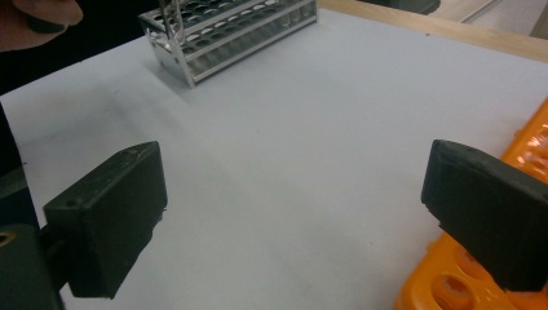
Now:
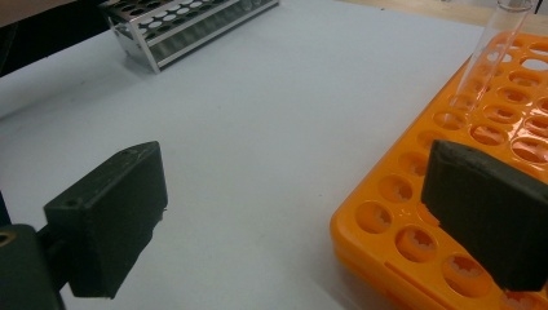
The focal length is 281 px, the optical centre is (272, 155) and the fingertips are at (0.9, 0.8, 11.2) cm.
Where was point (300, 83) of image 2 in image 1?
[343, 112]
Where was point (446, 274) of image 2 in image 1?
out of view
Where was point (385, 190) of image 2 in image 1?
[463, 261]
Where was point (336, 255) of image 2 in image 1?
out of view
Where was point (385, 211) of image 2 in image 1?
[467, 288]
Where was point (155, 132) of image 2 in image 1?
[190, 154]
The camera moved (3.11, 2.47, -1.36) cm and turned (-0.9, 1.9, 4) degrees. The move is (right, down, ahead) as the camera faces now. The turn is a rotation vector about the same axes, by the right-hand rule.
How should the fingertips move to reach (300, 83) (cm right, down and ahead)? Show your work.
Same point in image 1: (343, 112)
Lens distortion: small
Without the rotation = (343, 112) rotated by (0.9, -1.9, -4) degrees = (330, 103)
Shift in x = 330 − 300 = 30 px
Pixels from centre = 330 − 272 = 58 px
Depth = (focal length × move right − pixels from centre × move ahead) / shift = (281 × 3.11 − 58 × (-1.36)) / 30 = (873.91 − (-78.88)) / 30 = 952.79 / 30 = 31.8 cm
Right of the camera = (x − centre x) × depth / focal length = (300 − 272) × 31.8 / 281 = 3.2 cm
Down from the camera = (y − centre y) × depth / focal length = (83 − 155) × 31.8 / 281 = -8.1 cm
From the fingertips = (right, down, depth) − fingertips = (3.2, -8.1, 31.8) − (0.9, 0.8, 11.2) = (2.3, -8.9, 20.6) cm
If I closed now, would that point be between the fingertips? no
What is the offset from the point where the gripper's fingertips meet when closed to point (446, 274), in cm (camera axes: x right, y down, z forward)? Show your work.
Same point in image 1: out of view, so can't triangulate
Estimated depth ≈ 12.5 cm
Right of the camera = (x − centre x) × depth / focal length = (446 − 272) × 12.5 / 281 = 7.7 cm
Down from the camera = (y − centre y) × depth / focal length = (274 − 155) × 12.5 / 281 = 5.3 cm
From the fingertips = (right, down, depth) − fingertips = (7.7, 5.3, 12.5) − (0.9, 0.8, 11.2) = (6.8, 4.5, 1.3) cm
If I closed now, would that point be between the fingertips? no
